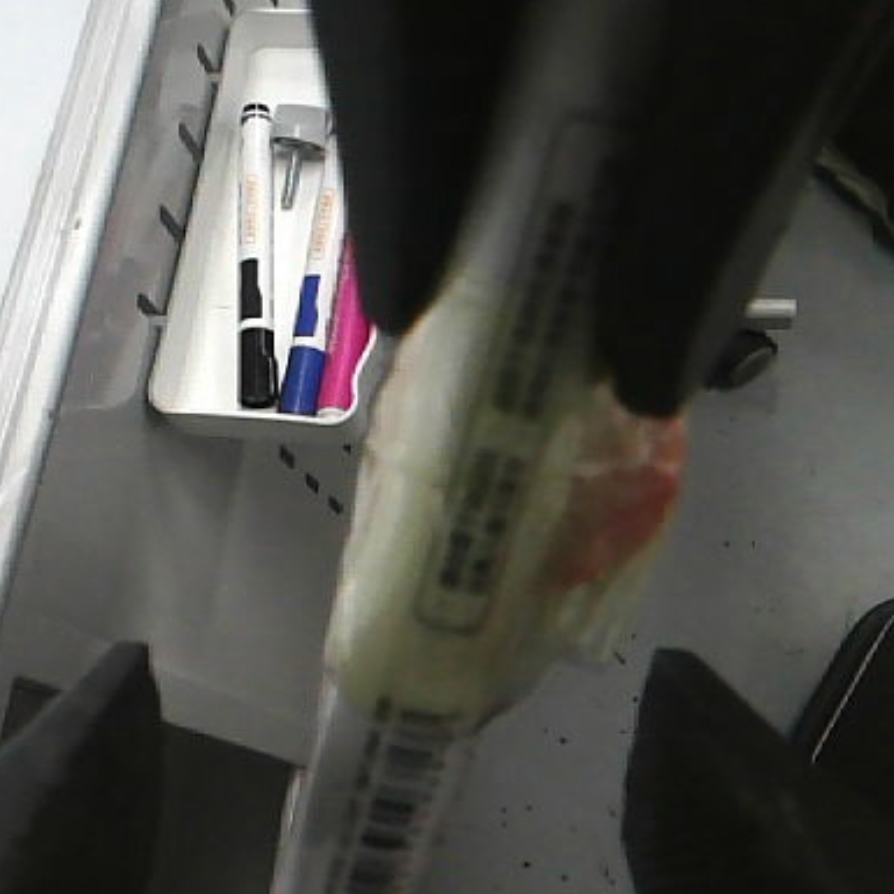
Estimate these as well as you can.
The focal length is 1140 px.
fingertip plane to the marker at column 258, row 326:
34.3 centimeters
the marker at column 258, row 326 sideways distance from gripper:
left by 5.0 centimeters
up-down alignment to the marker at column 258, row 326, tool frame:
down by 6.0 centimeters
